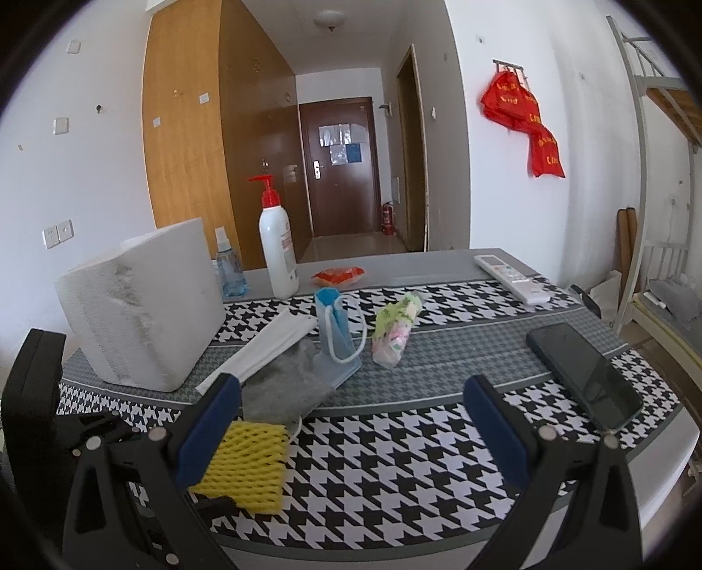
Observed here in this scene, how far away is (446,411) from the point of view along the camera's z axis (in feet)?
0.669

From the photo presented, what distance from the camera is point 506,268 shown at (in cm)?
41.3

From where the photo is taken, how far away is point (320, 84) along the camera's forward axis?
2893 mm

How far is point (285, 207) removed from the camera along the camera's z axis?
246.2 centimetres

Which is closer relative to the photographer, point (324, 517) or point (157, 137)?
point (324, 517)

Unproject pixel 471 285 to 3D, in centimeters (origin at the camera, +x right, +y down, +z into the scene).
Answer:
(19.6, -2.2, 40.8)

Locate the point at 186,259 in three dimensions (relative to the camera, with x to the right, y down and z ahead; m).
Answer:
(-0.202, -0.048, 0.282)

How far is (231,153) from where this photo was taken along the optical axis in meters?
1.270

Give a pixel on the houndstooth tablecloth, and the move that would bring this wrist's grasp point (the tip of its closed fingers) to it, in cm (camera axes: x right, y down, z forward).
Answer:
(395, 461), offset (3.1, 8.2, 4.0)

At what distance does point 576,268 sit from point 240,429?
2025 mm

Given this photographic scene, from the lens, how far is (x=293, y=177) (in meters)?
2.839

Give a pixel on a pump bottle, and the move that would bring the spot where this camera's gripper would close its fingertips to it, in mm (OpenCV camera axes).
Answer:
[277, 250], offset (-114, -109, 263)

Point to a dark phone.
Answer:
(584,373)

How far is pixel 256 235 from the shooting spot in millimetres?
1698

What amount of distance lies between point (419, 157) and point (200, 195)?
2094 millimetres

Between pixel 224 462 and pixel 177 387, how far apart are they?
136 millimetres

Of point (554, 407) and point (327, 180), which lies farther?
point (327, 180)

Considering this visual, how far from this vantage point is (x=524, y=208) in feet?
3.945

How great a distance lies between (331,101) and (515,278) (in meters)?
3.849

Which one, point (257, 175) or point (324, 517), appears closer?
point (324, 517)
